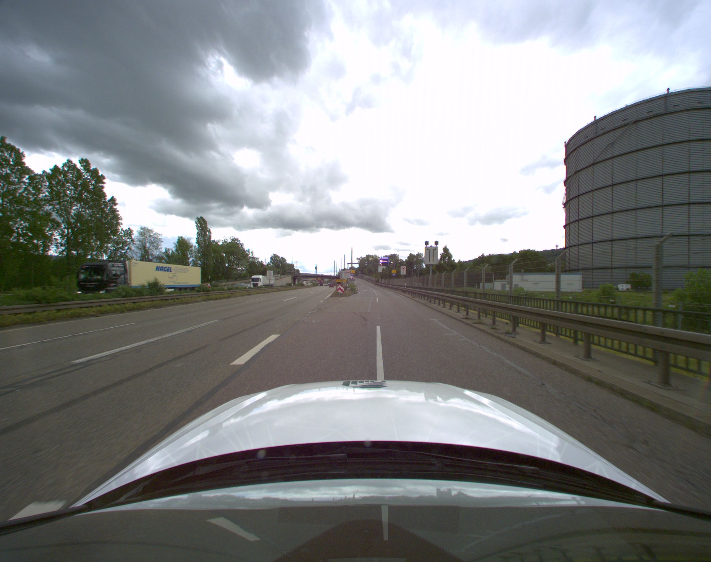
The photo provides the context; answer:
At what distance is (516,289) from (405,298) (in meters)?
17.2

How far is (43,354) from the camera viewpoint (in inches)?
231

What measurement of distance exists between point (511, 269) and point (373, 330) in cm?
566

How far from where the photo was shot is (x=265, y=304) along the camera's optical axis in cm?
1997

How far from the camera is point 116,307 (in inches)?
567

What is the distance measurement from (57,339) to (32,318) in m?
4.84

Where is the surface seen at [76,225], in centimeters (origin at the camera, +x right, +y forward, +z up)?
(-3970, 3713, 741)

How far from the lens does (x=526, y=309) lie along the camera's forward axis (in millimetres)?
6877

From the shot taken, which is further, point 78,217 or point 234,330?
point 78,217

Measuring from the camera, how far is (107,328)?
957 cm

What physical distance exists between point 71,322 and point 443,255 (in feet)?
87.3

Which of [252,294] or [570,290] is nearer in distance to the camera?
[570,290]

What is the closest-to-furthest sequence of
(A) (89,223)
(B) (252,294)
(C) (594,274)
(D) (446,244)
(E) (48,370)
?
(E) (48,370) < (C) (594,274) < (D) (446,244) < (B) (252,294) < (A) (89,223)

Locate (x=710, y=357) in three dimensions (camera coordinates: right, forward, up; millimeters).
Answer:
(4043, 3070, -893)

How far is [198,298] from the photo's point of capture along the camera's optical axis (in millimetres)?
23491

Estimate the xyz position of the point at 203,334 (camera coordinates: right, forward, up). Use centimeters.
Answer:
(-476, 809, -164)

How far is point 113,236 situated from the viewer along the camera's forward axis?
42.2 meters

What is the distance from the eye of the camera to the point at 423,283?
92.1 ft

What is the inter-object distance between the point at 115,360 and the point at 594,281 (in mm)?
10312

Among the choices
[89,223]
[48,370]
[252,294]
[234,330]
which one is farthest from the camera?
[89,223]

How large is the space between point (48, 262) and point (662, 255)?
6518cm

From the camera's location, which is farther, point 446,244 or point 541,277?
point 446,244

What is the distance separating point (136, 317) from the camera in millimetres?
13043
